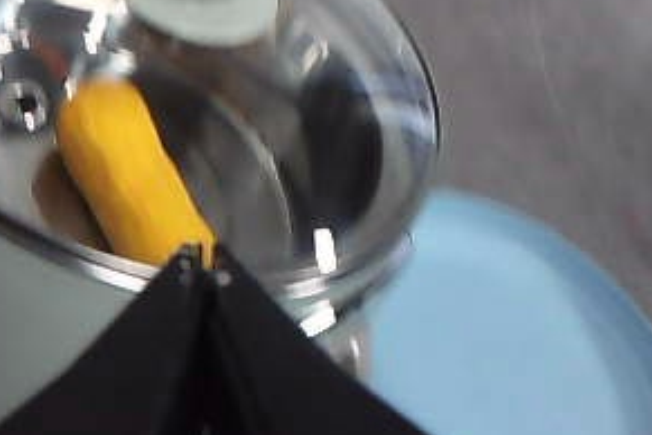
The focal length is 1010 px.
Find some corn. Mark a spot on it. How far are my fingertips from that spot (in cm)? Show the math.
Where the fingertips would meet: at (202, 278), depth: about 13.3 cm
Corn: at (126, 171), depth: about 41.2 cm
Ahead = object depth - fingertip depth = 41.2 - 13.3 = 27.9 cm
Right of the fingertips: about -3.1 cm
Down from the fingertips: about 1.3 cm
Straight-line distance = sqrt(ahead^2 + right^2 + down^2) = sqrt(27.9^2 + (-3.1)^2 + 1.3^2) = 28.1 cm
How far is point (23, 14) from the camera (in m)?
0.46
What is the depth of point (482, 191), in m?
0.62
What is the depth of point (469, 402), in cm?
49.0
